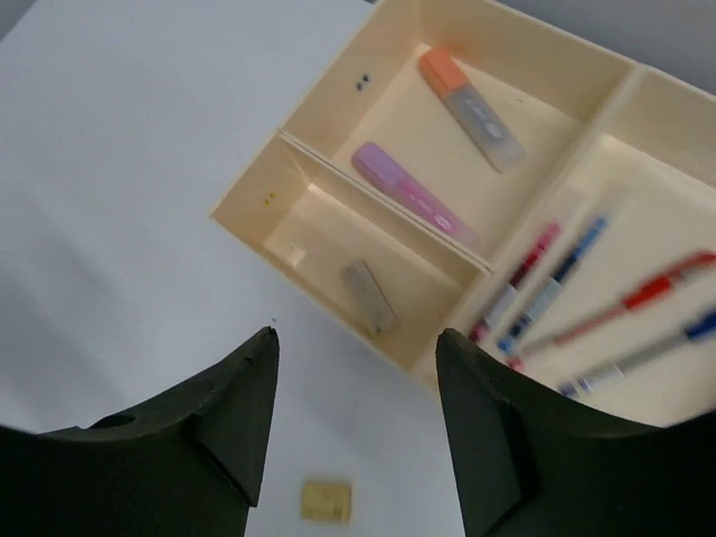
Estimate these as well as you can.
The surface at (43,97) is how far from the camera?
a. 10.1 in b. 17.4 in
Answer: b.
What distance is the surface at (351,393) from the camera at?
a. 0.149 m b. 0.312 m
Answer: b.
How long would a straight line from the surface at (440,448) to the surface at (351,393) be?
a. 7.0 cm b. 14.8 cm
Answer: a.
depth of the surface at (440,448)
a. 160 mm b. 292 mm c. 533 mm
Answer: b.
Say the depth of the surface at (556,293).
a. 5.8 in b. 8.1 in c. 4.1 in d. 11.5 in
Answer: d.
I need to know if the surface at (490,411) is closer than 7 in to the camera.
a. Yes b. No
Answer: a.
